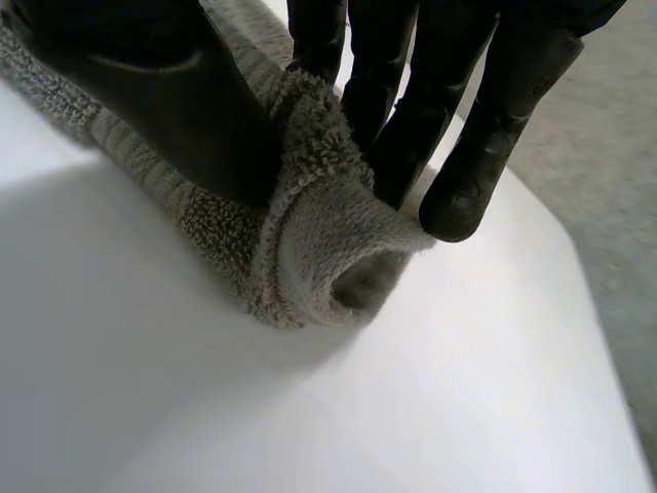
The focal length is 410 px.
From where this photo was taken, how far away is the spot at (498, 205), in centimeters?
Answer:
Estimated at 39.0 centimeters.
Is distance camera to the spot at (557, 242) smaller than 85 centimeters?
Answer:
yes
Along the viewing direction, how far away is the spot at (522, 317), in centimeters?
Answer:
It's roughly 25.9 centimeters from the lens.
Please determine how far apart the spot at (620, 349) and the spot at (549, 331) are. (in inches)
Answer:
Approximately 18.3 inches.
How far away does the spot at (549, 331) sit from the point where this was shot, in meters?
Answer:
I'd say 0.281 meters.
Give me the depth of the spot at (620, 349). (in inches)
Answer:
Somewhere near 24.4 inches.
